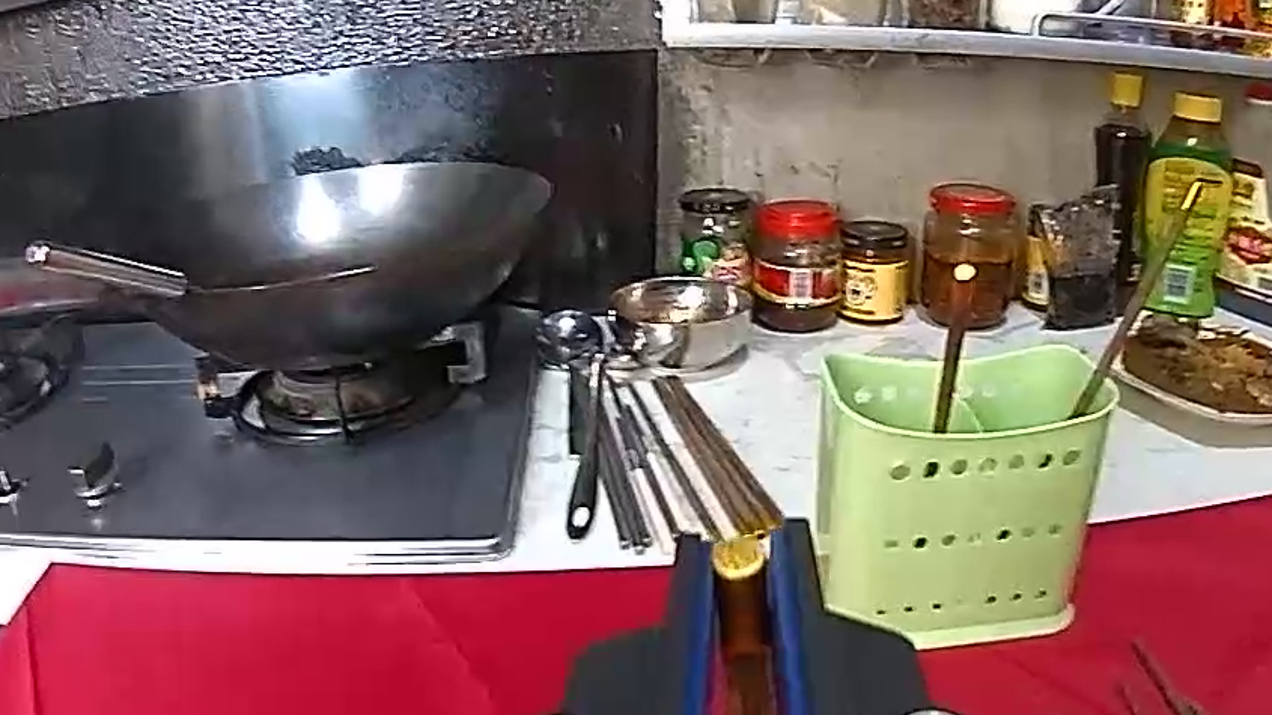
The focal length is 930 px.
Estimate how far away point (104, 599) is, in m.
0.447
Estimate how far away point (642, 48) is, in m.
0.838
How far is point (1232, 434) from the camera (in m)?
0.673
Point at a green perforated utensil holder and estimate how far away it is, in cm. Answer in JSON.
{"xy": [946, 539], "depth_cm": 43.7}
